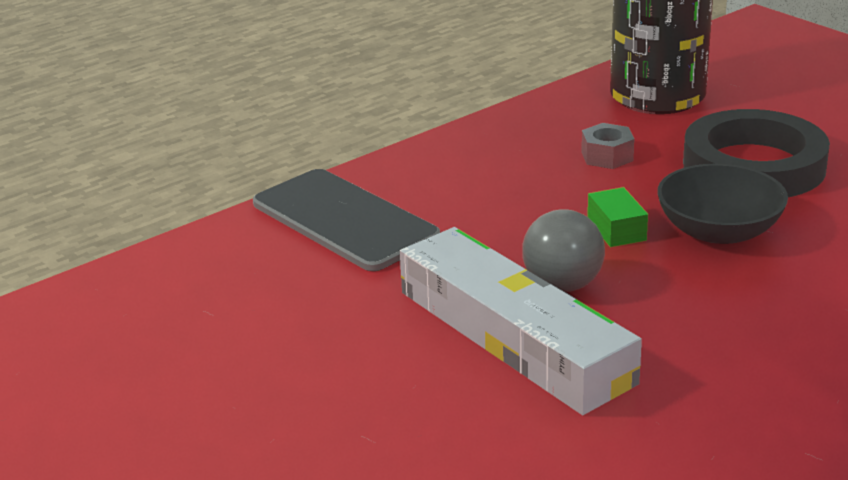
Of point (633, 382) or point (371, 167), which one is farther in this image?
point (371, 167)

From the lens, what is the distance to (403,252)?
0.94 m

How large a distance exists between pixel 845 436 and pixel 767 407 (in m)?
0.05

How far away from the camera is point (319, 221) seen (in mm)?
1037

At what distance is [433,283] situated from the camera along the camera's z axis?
92.3 cm

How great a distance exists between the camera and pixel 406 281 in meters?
0.95

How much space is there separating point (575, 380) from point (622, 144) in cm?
32.6

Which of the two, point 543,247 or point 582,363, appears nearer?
point 582,363

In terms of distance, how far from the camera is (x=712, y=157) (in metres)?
1.07

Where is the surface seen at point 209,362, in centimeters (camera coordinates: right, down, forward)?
(-14.0, 8.0, 89.9)

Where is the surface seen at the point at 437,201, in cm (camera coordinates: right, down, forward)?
(1.1, -3.0, 107.4)

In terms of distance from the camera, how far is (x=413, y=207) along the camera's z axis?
1.07m

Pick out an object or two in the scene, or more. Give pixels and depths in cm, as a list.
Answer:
- block (618, 216): 99.9 cm
- bowl (721, 202): 104.3 cm

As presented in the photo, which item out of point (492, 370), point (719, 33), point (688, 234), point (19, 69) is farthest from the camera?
point (19, 69)

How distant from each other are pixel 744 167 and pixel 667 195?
0.07 meters

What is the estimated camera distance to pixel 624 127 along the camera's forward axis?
1.13 meters

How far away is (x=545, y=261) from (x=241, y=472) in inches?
10.03

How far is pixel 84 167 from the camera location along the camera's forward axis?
2646mm
